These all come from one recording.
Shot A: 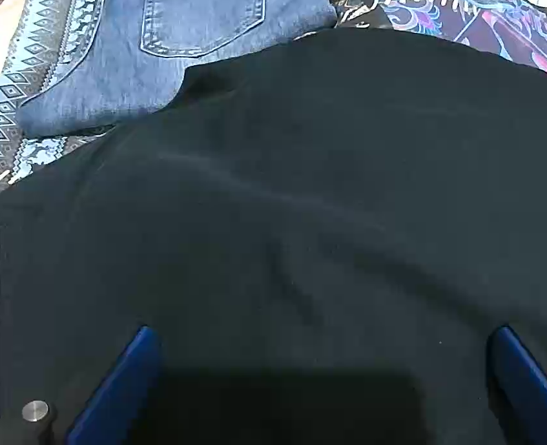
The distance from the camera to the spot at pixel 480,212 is 12.6 centimetres.
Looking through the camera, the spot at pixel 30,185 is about 17.8 centimetres away.
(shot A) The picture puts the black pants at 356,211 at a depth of 12.9 centimetres.
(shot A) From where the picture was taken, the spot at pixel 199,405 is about 11.1 centimetres away.
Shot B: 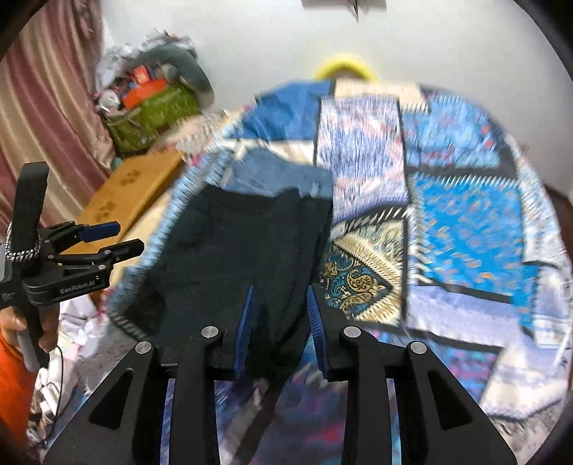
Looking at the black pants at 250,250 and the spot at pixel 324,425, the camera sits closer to the spot at pixel 324,425.
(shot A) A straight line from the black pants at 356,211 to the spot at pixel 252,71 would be 9.6 centimetres long.
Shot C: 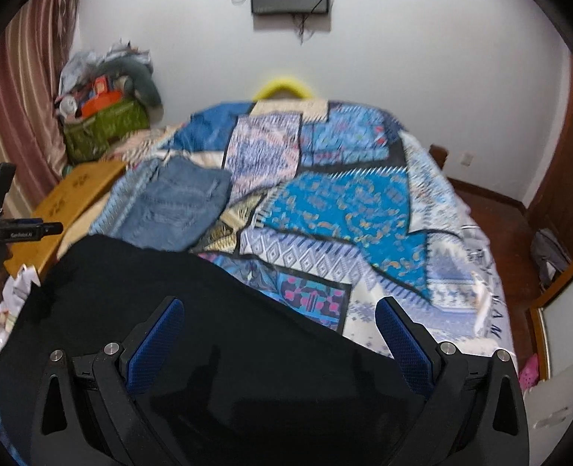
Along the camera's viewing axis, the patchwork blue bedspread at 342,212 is 27.5 centimetres out.
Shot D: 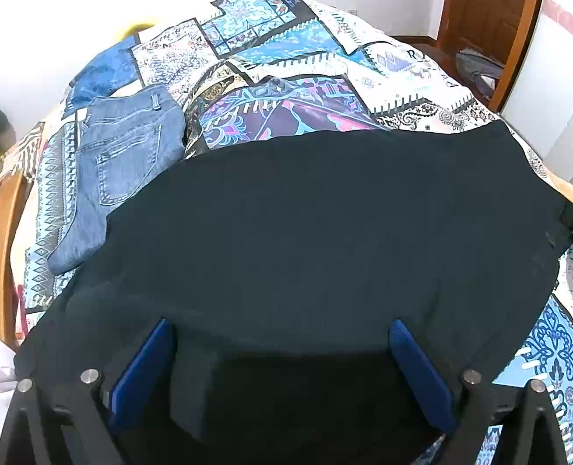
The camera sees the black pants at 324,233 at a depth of 14.5 centimetres.
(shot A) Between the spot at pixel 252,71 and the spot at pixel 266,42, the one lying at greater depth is the spot at pixel 266,42.
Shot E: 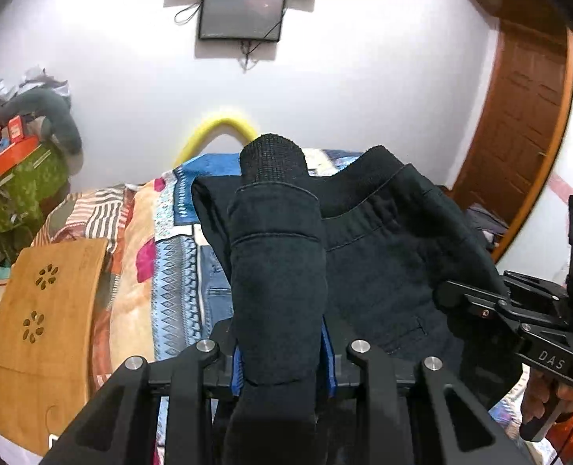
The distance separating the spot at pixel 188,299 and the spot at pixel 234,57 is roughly 114.7 centimetres.
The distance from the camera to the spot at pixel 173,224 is 45.5 centimetres.
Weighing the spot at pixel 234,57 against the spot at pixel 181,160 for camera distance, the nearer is the spot at pixel 234,57.
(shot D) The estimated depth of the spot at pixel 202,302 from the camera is 12.7 centimetres.
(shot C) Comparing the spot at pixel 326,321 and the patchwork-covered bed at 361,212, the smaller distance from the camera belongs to the spot at pixel 326,321.
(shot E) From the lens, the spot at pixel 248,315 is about 7.7 centimetres away.
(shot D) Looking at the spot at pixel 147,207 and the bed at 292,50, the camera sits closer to the spot at pixel 147,207.
